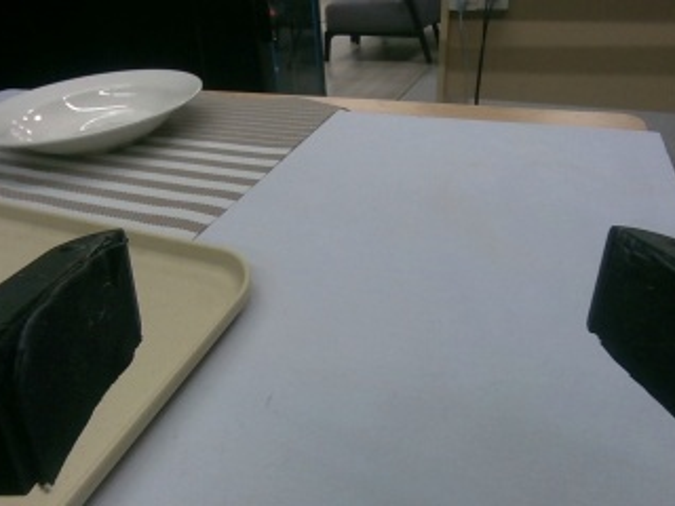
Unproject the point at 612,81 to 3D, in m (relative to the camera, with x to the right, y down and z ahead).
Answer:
(0.783, -0.490, 1.307)

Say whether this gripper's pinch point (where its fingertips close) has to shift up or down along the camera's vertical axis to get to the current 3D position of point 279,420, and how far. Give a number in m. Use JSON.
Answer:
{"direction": "down", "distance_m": 0.061}

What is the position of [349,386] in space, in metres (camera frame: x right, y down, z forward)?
(0.005, 0.057, 0.195)

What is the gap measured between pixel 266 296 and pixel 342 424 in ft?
0.291

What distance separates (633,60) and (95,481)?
1554 mm

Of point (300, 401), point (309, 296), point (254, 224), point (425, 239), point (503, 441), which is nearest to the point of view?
point (503, 441)

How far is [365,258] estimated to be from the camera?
0.267 meters

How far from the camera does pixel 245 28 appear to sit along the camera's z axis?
4.927 ft

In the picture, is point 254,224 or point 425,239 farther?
point 254,224

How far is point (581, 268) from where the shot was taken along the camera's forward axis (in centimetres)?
24.4

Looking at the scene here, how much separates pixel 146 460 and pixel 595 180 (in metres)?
0.320

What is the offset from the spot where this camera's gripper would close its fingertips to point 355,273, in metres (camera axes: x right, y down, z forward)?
(0.003, 0.005, 0.145)

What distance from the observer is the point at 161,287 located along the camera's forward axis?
0.252 m

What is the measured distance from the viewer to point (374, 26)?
9.642 ft

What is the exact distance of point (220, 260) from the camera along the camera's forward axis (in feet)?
0.847

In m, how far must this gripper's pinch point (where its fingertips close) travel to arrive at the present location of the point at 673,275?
0.061

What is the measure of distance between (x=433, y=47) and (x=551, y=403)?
11.924 feet

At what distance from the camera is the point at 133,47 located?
1.245 meters

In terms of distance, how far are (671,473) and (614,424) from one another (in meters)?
0.021

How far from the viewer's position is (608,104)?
4.388 ft

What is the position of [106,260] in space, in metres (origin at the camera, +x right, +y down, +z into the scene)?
(-0.040, 0.001, 0.079)

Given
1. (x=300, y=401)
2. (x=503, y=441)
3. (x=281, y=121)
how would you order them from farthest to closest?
(x=281, y=121), (x=300, y=401), (x=503, y=441)

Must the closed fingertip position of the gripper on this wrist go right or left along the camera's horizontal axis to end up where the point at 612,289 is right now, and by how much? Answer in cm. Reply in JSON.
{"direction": "right", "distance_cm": 4.4}

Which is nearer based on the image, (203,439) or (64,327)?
(64,327)

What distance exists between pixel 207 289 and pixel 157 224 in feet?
0.304

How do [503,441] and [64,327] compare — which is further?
[503,441]

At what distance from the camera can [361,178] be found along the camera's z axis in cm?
34.9
